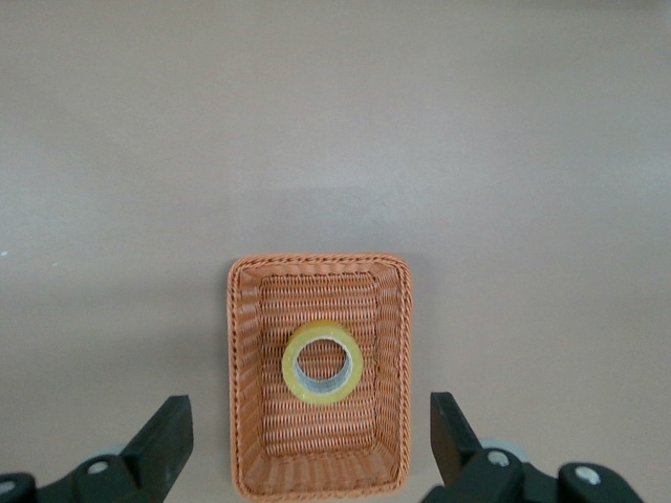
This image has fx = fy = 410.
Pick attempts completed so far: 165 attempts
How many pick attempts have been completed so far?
165 attempts
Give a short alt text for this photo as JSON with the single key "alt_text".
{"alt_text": "A roll of yellow tape in a woven basket on a plain pale surface, with black gripper fingers at the bottom edge"}
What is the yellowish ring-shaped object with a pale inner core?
A roll of tape
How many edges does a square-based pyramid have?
A square-based pyramid has eight edges.
For this image, determine the depth of the tape at pixel 322,363. Answer in inches.
23.6
What depth would a depth sensor at the camera report for the basket at pixel 398,367? Answer in inches.
22.0
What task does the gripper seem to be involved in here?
Picking up or placing tape in a basket
Distance of point 633,322 from the lens? Answer in inches.
24.9
